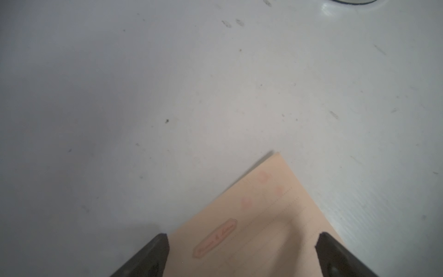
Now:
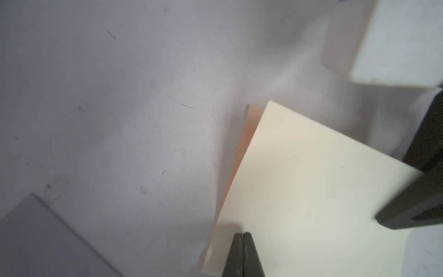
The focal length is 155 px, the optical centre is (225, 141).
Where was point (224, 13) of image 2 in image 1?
[196, 173]
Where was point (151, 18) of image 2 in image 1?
[124, 185]
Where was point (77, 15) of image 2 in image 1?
[53, 190]
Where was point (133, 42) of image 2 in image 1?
[104, 212]
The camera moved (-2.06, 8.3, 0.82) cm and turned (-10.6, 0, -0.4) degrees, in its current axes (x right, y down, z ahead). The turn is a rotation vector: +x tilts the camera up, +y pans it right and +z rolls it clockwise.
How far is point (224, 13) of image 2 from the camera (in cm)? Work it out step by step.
Match in image 1: (196, 173)
Lens distortion: small, but non-square pixels can throw off triangulation
Estimated depth ≈ 10.6 cm
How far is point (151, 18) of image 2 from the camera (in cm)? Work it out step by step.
Match in image 1: (124, 185)
Lens distortion: small, but non-square pixels can throw off triangulation
Estimated depth ≈ 10.1 cm
